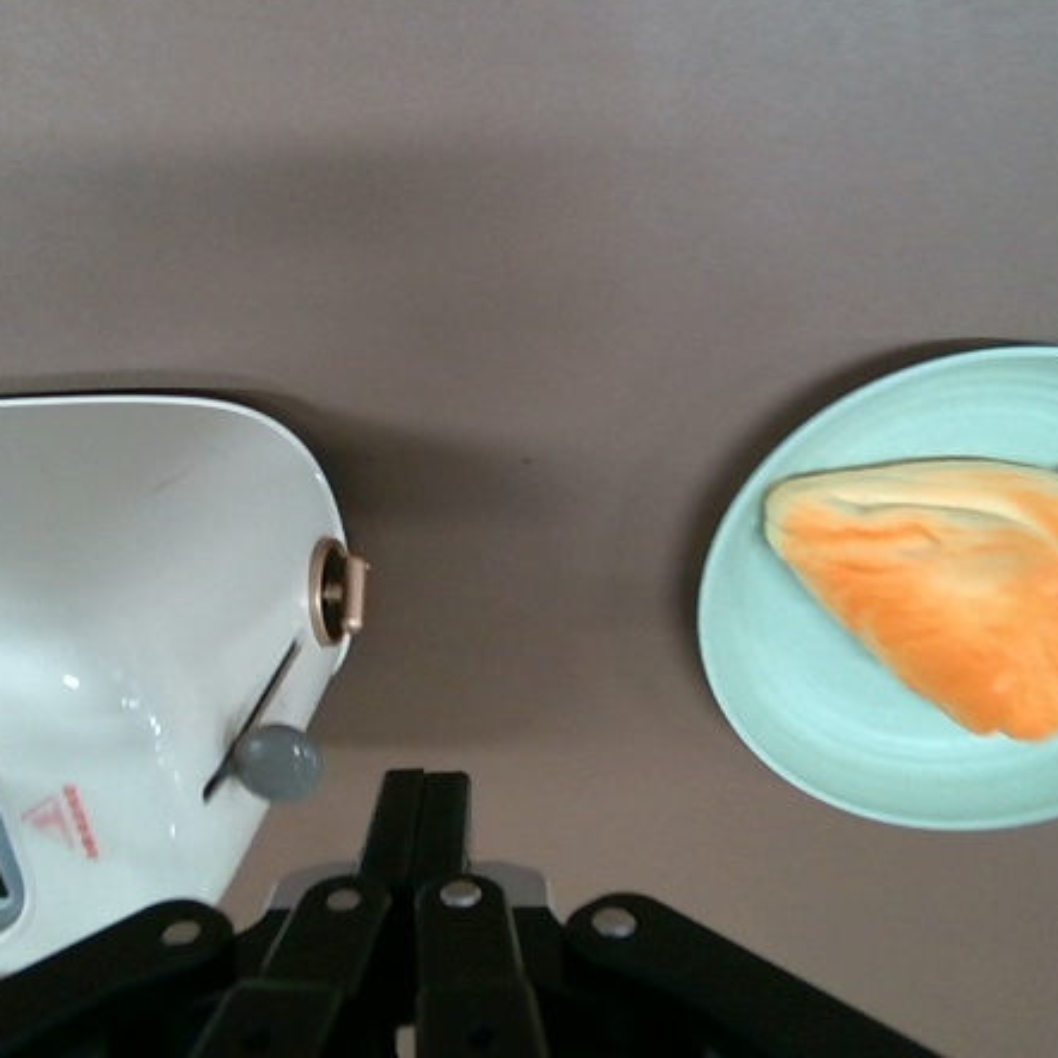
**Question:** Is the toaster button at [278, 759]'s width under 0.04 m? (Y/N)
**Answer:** Y

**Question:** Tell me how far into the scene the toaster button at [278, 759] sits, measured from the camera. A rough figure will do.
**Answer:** 25 cm

